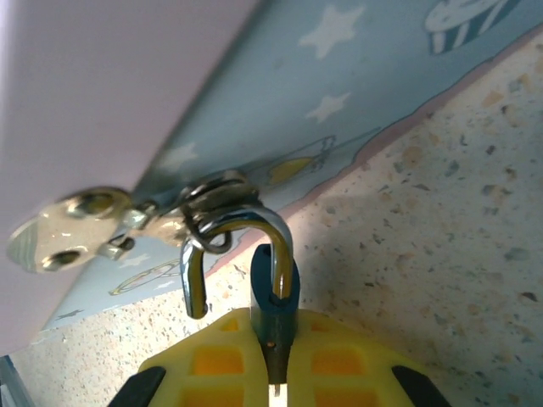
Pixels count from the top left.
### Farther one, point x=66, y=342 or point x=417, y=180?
Point x=66, y=342.

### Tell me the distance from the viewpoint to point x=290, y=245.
7.1cm.

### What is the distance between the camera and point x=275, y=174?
7.0cm.

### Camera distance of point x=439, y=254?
7.3cm.

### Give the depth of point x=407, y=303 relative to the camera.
7.9cm.

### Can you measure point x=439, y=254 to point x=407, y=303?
1.5cm.

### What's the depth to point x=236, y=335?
7.7cm.

